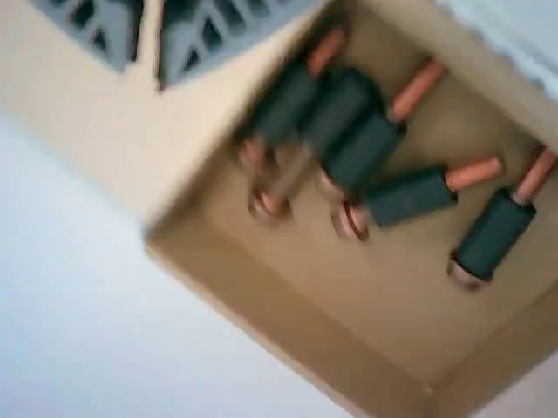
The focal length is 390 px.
Q: What is the depth value of the surface at (419, 60), in centimetres?
A: It's 25.2 cm away.
Q: Say whether the surface at (453, 292) is located less than 20 cm from the camera that shot this.
A: no
Q: Say the depth of the surface at (453, 222). [centimetres]
A: Around 27.6 cm.
Q: The surface at (522, 144) is how far from the camera, in centimetres?
A: Roughly 25.1 cm.
Q: How far off is the surface at (419, 60) from the surface at (453, 222), in centimetres?
A: Around 11.2 cm.
